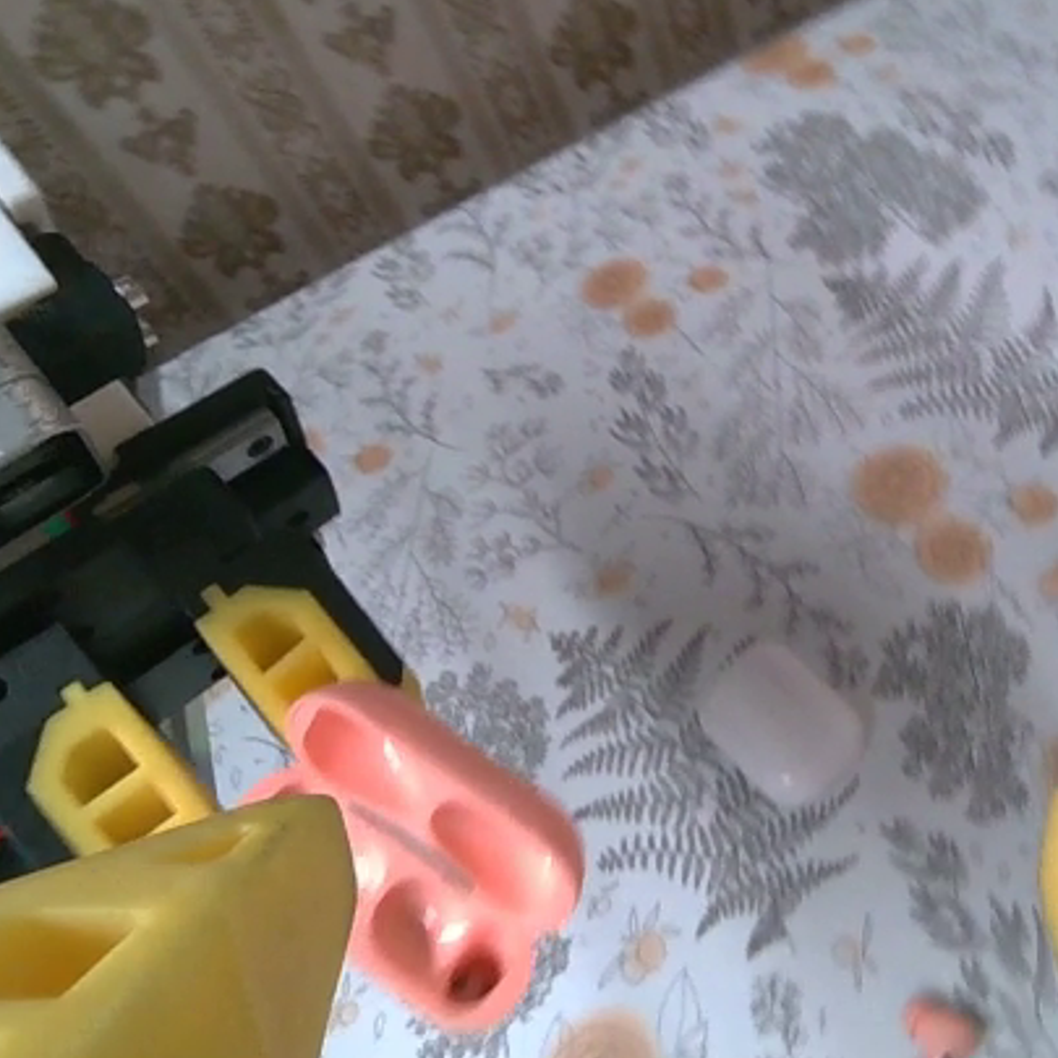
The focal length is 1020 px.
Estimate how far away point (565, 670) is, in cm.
42.8
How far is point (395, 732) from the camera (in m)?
0.173
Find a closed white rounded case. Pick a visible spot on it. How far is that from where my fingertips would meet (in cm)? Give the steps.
Where the fingertips would meet: at (697, 837), depth ≈ 9.3 cm
Closed white rounded case: at (782, 719), depth ≈ 36.7 cm
Ahead = object depth - fingertip depth = 36.7 - 9.3 = 27.4 cm
Right of the fingertips ≈ 3.4 cm
Down from the fingertips ≈ 6.2 cm
Straight-line distance = √(ahead² + right² + down²) = √(27.4² + 3.4² + 6.2²) = 28.3 cm
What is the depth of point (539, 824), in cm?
16.8
